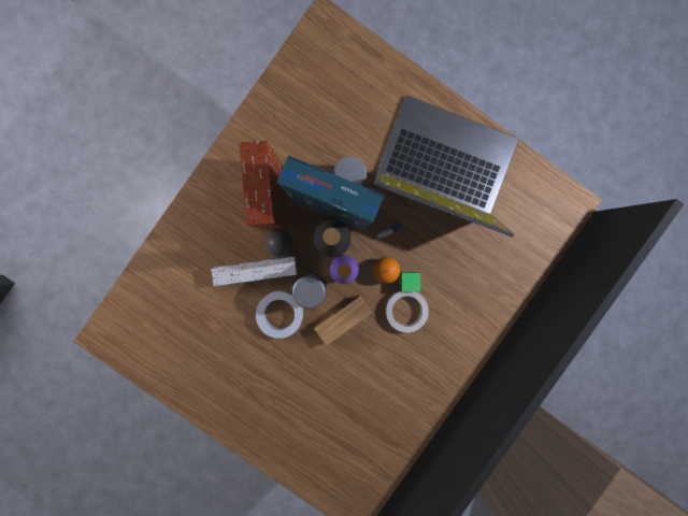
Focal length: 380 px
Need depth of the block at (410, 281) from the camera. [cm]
approximately 92.1 cm

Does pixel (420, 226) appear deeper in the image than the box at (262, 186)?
yes

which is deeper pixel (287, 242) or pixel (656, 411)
pixel (656, 411)

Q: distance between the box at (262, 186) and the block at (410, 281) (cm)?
approximately 41.1 cm

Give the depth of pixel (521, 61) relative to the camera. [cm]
approximately 187.8 cm

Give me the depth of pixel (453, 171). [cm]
approximately 94.9 cm

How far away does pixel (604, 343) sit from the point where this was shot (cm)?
approximately 191.4 cm

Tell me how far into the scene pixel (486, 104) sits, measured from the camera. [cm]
approximately 187.9 cm

